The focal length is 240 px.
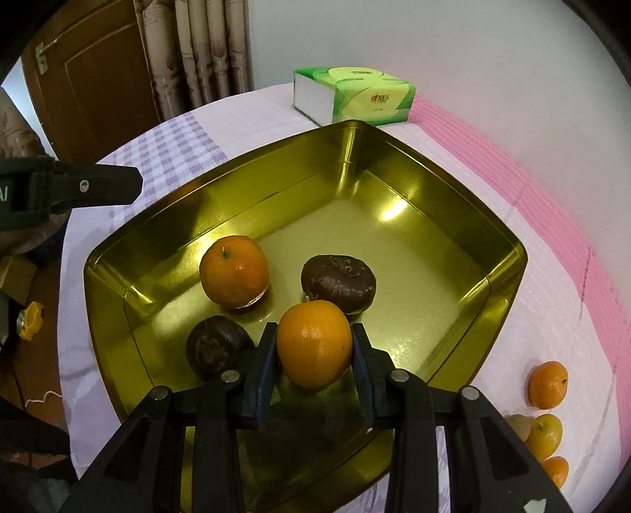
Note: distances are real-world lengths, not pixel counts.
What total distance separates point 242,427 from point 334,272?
0.276 feet

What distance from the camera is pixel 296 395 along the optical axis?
119 millimetres

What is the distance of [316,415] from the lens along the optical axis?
11.3 centimetres

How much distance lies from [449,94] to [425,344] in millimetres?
429

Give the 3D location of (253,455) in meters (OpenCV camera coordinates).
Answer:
(-0.032, 0.101, 0.099)

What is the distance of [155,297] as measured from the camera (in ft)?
0.463

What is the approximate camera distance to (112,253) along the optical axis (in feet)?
0.373

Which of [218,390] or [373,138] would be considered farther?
[373,138]

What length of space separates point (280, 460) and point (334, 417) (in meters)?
0.039

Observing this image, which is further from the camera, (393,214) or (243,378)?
(393,214)

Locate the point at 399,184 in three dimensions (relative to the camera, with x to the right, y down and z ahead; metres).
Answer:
(0.072, -0.070, 0.187)

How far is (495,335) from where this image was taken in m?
0.087

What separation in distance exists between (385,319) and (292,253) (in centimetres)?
7.4

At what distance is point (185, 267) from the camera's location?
0.153 metres

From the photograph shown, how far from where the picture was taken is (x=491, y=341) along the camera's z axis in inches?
3.36

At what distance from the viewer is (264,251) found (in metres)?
0.163

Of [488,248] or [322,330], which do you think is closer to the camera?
[322,330]

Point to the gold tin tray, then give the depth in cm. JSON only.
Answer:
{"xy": [509, 252], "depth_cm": 12.7}
